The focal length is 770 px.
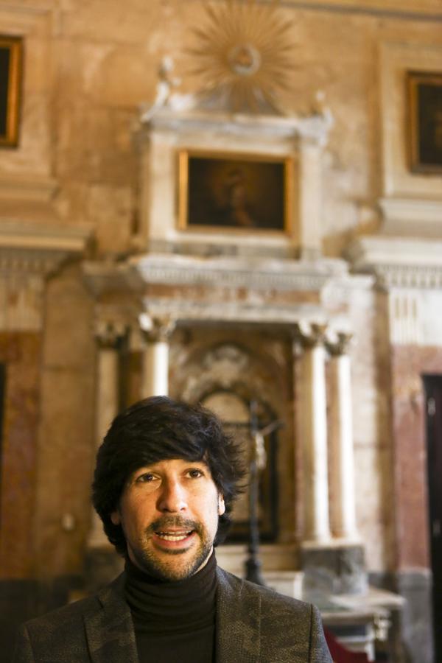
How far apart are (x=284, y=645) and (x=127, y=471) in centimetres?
55

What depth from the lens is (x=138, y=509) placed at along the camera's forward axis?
179cm

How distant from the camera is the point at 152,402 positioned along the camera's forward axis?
6.29 feet

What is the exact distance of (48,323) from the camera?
26.0 feet

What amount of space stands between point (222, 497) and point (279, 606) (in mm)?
309

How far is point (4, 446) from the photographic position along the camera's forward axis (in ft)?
24.9

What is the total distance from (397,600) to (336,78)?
18.4ft

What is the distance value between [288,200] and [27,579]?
14.9ft

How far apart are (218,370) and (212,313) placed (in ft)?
2.76

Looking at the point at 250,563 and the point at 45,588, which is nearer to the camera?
the point at 250,563

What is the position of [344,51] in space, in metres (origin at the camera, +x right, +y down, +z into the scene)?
(1.41, -3.20, 8.77)

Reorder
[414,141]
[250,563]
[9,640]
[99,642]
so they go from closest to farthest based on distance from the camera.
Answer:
1. [99,642]
2. [250,563]
3. [9,640]
4. [414,141]

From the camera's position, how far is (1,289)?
785 centimetres

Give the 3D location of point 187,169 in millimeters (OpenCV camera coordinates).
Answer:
(-332, -1600, 7582)

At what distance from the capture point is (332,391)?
7.84m

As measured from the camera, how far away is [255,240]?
7.63 meters

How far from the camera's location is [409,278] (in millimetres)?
8312

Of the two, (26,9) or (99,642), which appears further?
(26,9)

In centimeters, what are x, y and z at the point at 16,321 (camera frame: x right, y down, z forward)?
(-209, -10, 784)

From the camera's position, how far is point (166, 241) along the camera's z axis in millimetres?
7359

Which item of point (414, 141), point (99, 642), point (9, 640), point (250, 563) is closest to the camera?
point (99, 642)

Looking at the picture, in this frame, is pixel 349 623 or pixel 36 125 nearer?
pixel 349 623

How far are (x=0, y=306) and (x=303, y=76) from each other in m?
4.20
